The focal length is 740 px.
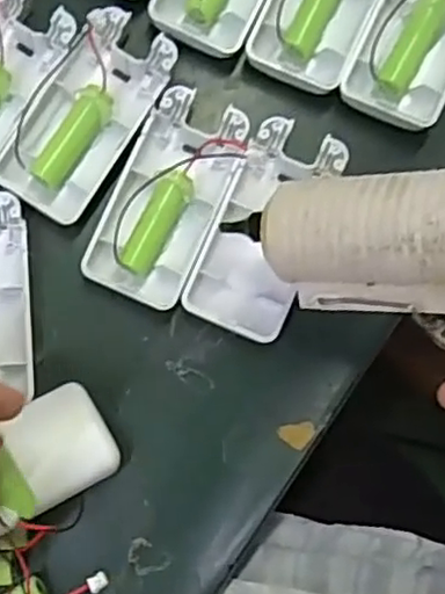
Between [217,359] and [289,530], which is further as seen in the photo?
[289,530]

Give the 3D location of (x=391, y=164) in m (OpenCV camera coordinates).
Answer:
(0.078, -0.061, 0.362)

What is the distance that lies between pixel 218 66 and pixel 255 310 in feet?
0.385

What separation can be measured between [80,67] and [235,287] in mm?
122

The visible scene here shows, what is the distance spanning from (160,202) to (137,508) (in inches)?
5.44

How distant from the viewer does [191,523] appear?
32.8 cm

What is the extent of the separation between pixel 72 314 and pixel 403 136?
0.567ft

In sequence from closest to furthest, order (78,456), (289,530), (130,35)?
(78,456)
(130,35)
(289,530)

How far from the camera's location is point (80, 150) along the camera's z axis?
1.113ft

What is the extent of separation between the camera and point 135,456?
333 millimetres

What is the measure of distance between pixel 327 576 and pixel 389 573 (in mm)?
34

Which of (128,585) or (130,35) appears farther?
(130,35)

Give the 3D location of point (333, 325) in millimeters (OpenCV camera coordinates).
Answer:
(49, 13, 338)

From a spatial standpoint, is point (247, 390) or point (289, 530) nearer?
point (247, 390)

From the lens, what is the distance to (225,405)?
0.337m

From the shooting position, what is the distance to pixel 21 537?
31.1 cm

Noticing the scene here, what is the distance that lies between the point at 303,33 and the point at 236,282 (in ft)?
0.376

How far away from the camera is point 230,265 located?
34.5cm

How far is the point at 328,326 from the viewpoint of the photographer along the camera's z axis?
0.338 meters

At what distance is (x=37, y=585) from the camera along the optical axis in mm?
314

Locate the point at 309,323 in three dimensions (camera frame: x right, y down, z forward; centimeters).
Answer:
(3.9, 1.2, 34.0)

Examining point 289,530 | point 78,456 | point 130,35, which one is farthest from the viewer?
point 289,530

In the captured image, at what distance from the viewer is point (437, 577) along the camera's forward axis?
0.391 m
